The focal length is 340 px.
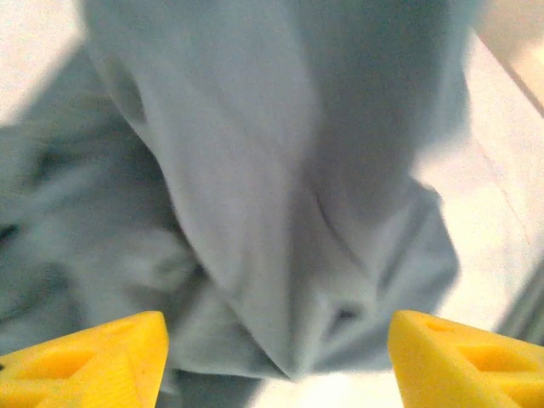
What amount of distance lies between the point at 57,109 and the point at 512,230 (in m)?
0.416

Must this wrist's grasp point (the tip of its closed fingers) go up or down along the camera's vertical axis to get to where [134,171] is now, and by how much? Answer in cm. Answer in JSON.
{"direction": "up", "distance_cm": 5.4}

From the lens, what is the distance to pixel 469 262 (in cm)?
30.1

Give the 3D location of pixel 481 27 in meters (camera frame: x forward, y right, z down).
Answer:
(0.525, 0.332, -0.279)

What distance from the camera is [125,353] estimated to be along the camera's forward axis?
7.1cm

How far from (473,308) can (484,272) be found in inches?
1.65

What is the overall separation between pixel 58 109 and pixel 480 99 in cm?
45.7

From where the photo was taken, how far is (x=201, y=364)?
172 mm

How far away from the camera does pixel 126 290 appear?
0.554 ft

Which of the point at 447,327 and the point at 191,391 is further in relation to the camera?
the point at 191,391

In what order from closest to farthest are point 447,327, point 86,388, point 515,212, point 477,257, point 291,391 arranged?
point 86,388 < point 447,327 < point 291,391 < point 477,257 < point 515,212

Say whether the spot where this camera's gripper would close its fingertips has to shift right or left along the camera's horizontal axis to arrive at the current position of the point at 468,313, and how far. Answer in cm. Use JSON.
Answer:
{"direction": "right", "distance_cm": 16.3}

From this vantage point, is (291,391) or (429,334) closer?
(429,334)

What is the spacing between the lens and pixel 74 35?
0.231 m

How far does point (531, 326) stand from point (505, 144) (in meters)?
0.216

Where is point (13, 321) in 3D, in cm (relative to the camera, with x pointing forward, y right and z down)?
(15.3, -12.0, 5.5)

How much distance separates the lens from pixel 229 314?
0.178 meters

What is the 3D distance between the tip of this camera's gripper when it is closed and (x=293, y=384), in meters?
0.131

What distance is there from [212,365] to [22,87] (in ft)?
0.659

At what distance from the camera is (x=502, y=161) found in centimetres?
38.5

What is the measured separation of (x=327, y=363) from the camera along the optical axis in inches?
7.87

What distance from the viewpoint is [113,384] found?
6.6 cm

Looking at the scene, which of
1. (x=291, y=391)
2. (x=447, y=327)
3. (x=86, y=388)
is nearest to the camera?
(x=86, y=388)

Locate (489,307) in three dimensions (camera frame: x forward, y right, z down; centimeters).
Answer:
(29.1, 19.0, 9.1)

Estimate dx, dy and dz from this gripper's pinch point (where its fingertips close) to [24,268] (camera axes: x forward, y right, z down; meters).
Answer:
(0.064, -0.120, -0.004)

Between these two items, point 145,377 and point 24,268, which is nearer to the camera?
point 145,377

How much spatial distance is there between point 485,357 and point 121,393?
0.078m
